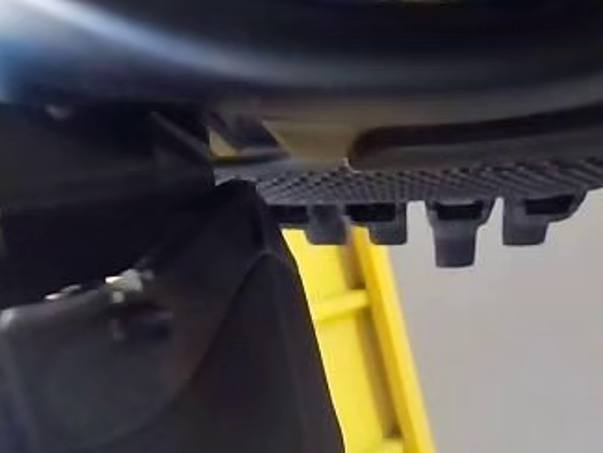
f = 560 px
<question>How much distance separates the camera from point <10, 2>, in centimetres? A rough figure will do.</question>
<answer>6</answer>
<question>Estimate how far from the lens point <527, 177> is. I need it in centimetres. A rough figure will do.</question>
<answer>8</answer>
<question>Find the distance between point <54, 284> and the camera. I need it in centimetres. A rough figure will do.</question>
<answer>6</answer>
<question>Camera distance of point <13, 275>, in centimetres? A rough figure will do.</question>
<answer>6</answer>
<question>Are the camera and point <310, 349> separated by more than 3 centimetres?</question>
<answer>yes</answer>
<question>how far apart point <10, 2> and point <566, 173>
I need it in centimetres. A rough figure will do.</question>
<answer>7</answer>
